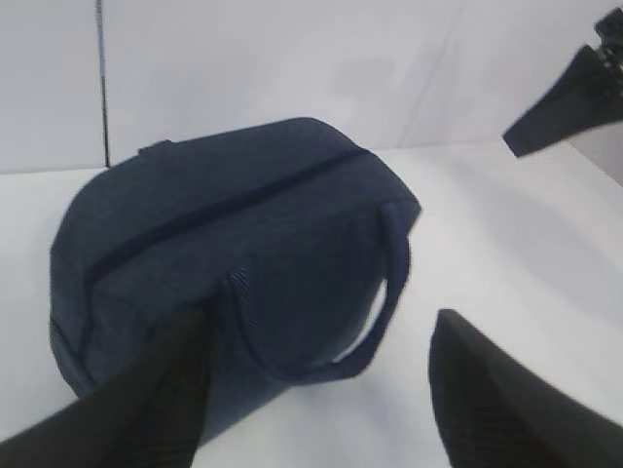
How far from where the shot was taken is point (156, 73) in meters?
0.468

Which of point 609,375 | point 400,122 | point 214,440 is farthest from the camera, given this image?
point 400,122

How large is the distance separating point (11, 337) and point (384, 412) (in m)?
0.291

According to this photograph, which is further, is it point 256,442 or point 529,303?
point 529,303

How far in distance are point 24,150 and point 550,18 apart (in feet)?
2.108

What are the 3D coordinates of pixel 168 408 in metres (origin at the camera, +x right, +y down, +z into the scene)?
(-0.027, 0.035, 0.090)

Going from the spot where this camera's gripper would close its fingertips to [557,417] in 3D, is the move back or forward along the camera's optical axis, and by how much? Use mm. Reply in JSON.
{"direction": "back", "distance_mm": 47}

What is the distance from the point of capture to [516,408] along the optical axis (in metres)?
0.077

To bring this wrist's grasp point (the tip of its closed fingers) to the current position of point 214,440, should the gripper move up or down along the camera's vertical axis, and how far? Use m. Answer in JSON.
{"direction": "down", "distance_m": 0.124}

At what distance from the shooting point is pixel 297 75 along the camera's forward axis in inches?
20.95

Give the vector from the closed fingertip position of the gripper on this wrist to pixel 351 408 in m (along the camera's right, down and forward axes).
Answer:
(0.030, 0.118, 0.260)

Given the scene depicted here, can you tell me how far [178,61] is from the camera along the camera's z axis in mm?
468

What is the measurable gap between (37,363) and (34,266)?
94 mm

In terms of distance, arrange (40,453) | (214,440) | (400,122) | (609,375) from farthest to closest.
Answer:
(400,122)
(609,375)
(214,440)
(40,453)

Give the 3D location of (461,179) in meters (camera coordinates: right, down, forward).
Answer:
(0.208, -0.053, 0.664)

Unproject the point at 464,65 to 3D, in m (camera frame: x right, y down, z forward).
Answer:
(0.200, -0.199, 0.630)

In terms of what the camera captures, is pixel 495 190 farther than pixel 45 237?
Yes

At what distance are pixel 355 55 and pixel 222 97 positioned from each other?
6.30 inches

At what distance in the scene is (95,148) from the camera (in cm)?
49.9

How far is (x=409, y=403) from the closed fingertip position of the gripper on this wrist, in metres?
0.309

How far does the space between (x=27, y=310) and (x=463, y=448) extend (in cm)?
37.9

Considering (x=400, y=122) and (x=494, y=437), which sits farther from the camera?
(x=400, y=122)

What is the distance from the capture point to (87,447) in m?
0.065

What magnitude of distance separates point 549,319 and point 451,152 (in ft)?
0.969

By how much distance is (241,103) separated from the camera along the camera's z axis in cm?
52.8

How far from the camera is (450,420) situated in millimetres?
105

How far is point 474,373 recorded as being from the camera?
0.091m
